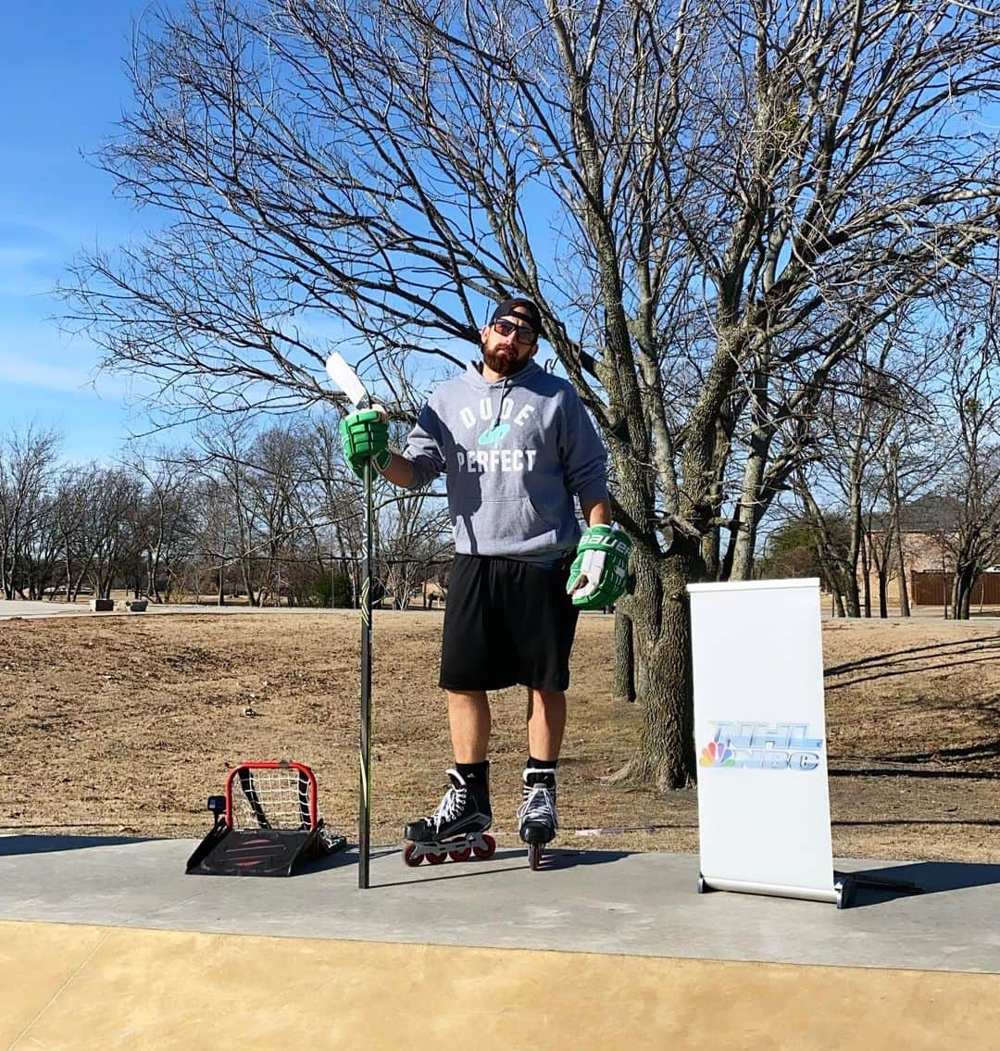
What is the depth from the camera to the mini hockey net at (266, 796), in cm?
474.6
